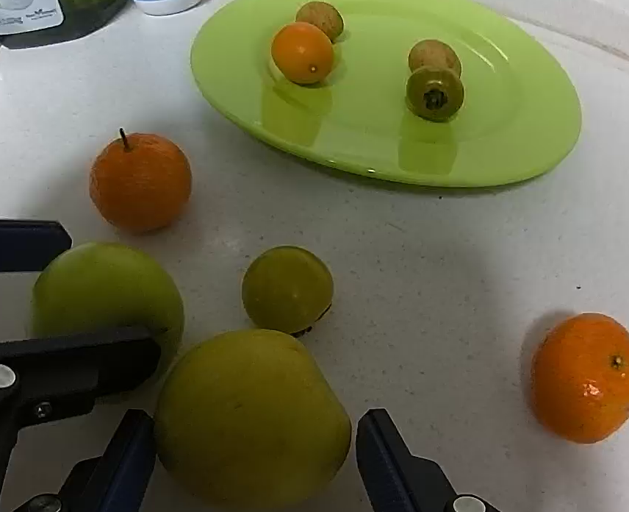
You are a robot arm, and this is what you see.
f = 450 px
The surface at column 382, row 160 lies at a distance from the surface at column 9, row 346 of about 15.0 cm.
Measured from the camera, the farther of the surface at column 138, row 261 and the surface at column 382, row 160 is the surface at column 382, row 160.
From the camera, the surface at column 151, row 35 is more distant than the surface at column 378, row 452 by 18.3 cm.
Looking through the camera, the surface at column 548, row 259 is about 18.0 cm away.
